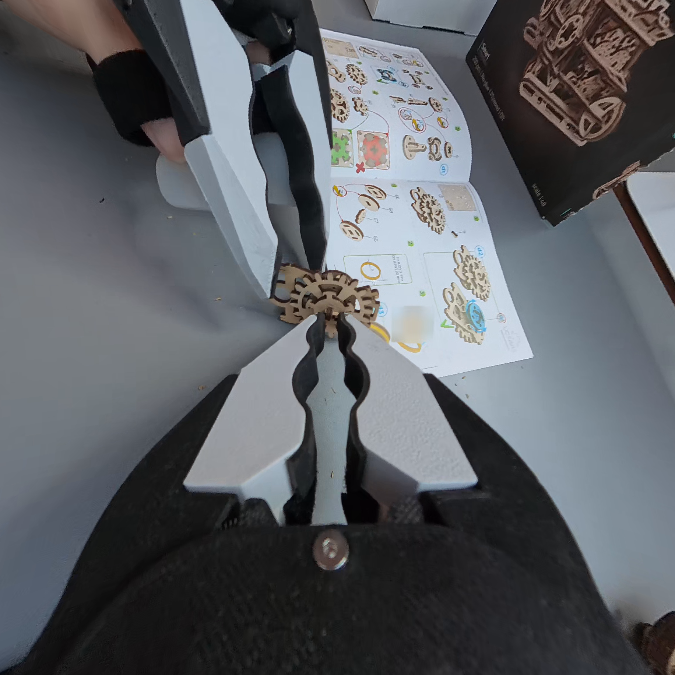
1. How far away does the surface at (635,88) sit from the point where this was shot?
Approximately 19.7 centimeters
2. In three-dimensional space, how far apart are the dark product box at (579,84) and the assembly at (326,295)?
Approximately 25.7 centimeters
3. Tell me the distance from the viewpoint to the surface at (485,375).
Approximately 20.2 centimeters
4. What's the depth of the surface at (60,575) in this frame?
Approximately 11.5 centimeters
5. What's the distance between the surface at (60,575) and the surface at (648,490)?
Approximately 34.9 centimeters
6. Which of the assembly at (326,295) and the dark product box at (579,84) is at the greater distance from the camera?
The dark product box
7. Which one is more in the foreground, the surface at (269,116) or the surface at (549,241)?
The surface at (269,116)
